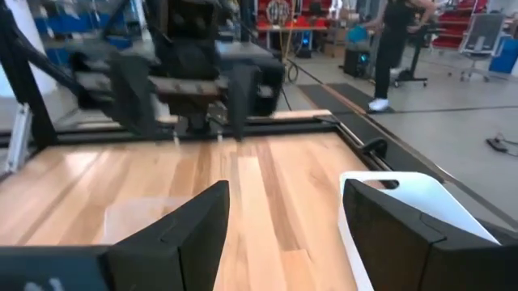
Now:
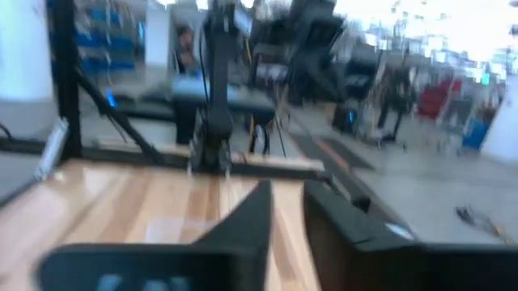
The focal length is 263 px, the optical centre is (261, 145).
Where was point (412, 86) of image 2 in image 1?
[429, 10]
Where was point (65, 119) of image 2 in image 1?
[26, 105]
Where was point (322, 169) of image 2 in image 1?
[329, 117]
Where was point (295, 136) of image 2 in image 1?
[303, 88]
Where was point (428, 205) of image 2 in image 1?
[454, 140]
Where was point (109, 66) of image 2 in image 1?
hidden
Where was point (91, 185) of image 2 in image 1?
[67, 171]
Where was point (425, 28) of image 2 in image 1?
out of view
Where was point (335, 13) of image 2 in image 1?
out of view
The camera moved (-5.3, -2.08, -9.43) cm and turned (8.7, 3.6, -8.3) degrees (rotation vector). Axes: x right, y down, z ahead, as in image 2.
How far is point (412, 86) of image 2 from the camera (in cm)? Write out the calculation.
In image 1: (429, 10)
Lens distortion: small
Corrected for the turn = (429, 10) rotated by (-8.7, -3.6, 8.3) degrees = (411, 83)
Shift in y = 83 − 86 = -3 px, too small to triangulate
Estimated depth ≈ 491.5 cm
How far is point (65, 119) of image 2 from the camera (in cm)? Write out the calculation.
In image 1: (26, 105)
Lens distortion: small
Corrected for the turn = (26, 105) rotated by (-8.7, -3.6, 8.3) degrees = (6, 108)
Shift in x = 6 − 65 = -59 px
Pixels from centre = 6 − 261 = -255 px
Depth = (focal length × move right − pixels from centre × move ahead) / shift = (263 × (-5.3) − (-255) × (-9.43)) / (-59) = (-1393.9 − 2404.65) / (-59) = -3798.55 / (-59) = 64.4 cm
